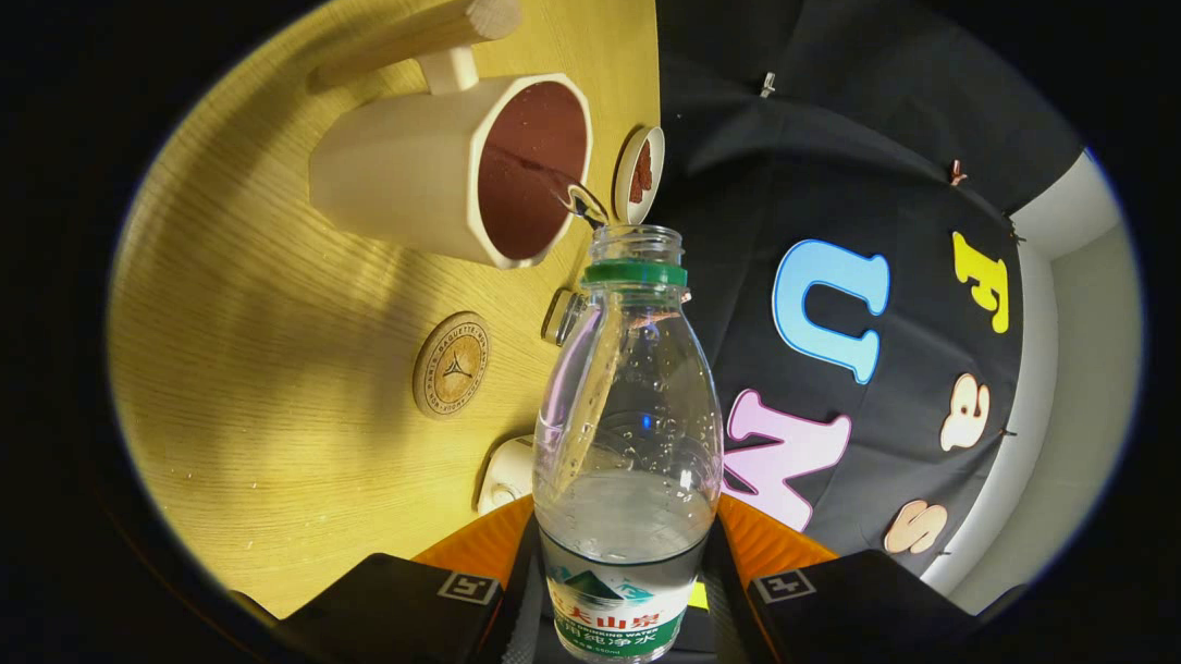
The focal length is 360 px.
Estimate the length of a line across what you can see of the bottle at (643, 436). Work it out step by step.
Actual size: about 5.6 cm
Endpoints: (537, 418), (722, 450)
Apparent size = sqrt((722 - 537)^2 + (450 - 418)^2) = 188 px
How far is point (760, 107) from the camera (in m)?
0.73
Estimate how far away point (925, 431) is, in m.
0.62
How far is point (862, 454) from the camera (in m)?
0.63
